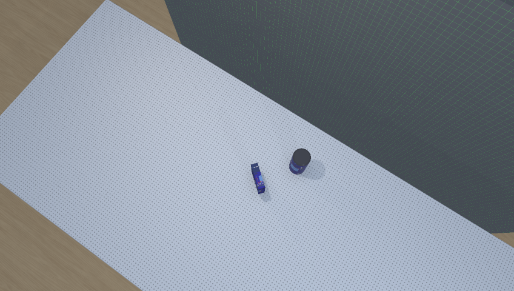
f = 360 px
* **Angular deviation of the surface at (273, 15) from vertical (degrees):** 0
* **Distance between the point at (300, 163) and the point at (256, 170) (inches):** 5.1
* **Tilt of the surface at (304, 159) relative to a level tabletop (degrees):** 0
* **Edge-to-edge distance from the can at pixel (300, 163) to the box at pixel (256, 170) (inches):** 3.9
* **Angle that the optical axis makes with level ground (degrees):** 74
